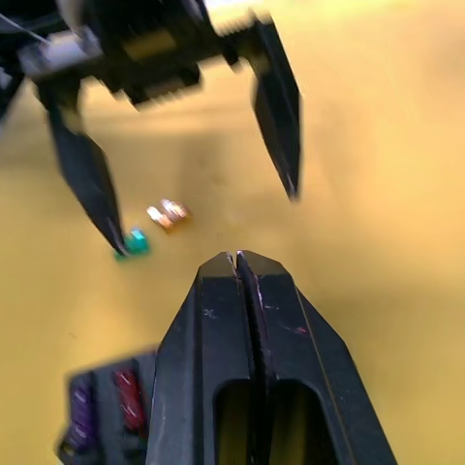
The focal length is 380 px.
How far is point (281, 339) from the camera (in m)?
0.063
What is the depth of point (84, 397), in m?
0.121
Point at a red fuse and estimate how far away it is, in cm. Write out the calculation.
Position in the image: (129, 391)
Edges: (124, 371), (138, 433)
Span in the image = √((138 − 124)² + (433 − 371)²) = 64 px
Actual span ≈ 2.0 cm
Distance = focal length × actual span ÷ span in the image = 380 × 2.0 ÷ 64 = 11.9 cm
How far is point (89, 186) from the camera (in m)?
0.151
